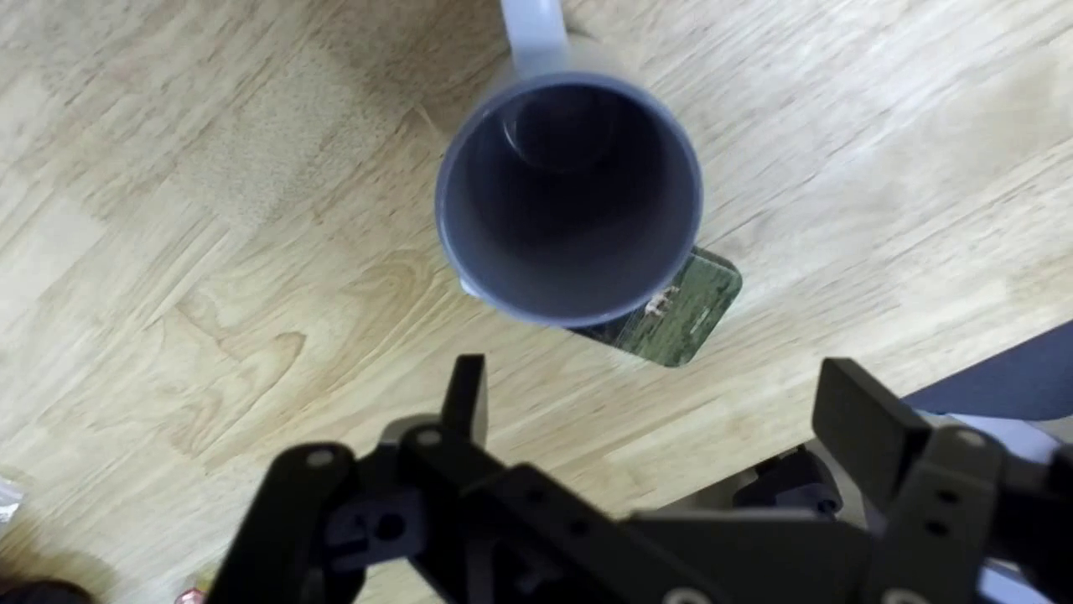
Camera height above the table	30.7cm
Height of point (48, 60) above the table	0.0cm
